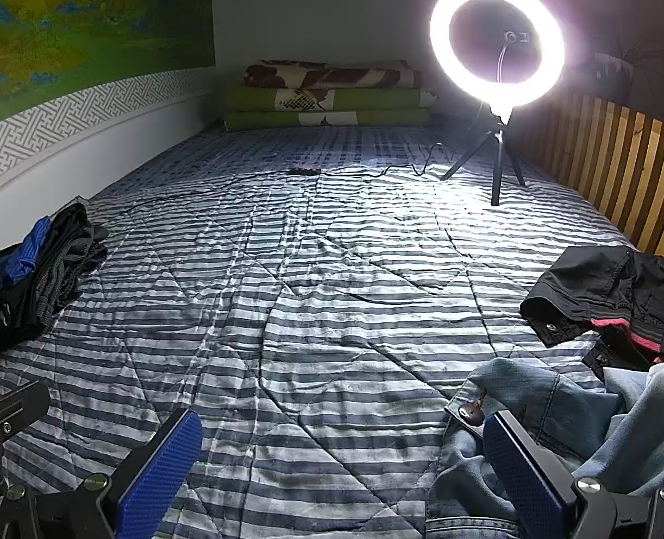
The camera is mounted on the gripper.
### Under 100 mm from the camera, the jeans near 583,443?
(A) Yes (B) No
(B) No

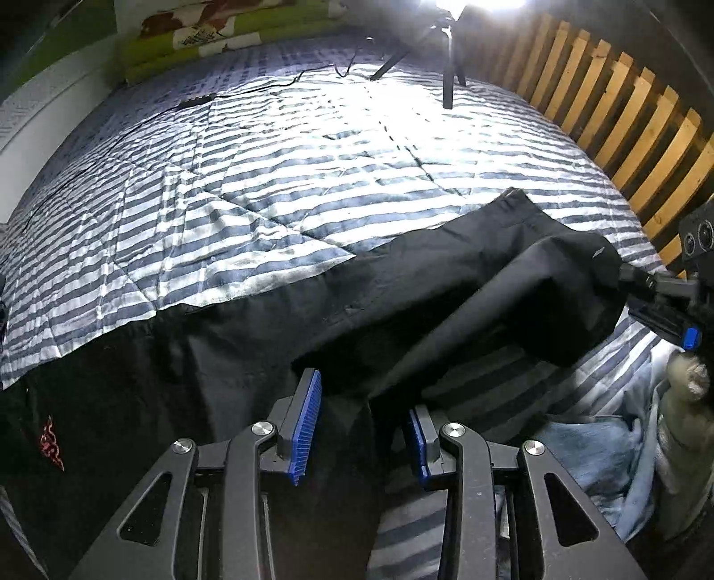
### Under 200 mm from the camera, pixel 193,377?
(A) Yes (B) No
(A) Yes

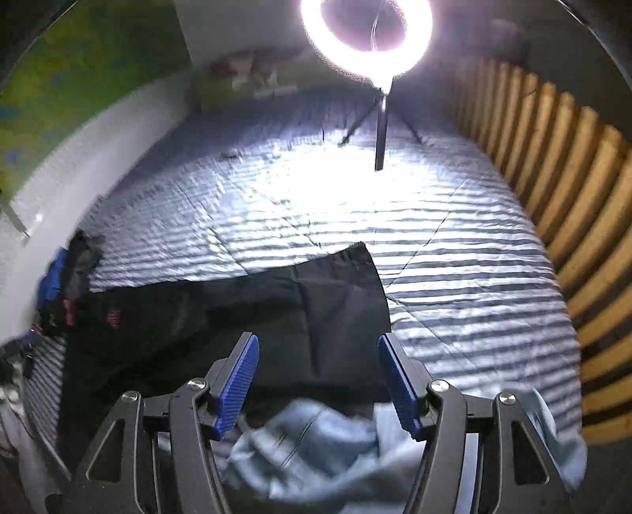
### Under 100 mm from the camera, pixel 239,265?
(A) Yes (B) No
(B) No

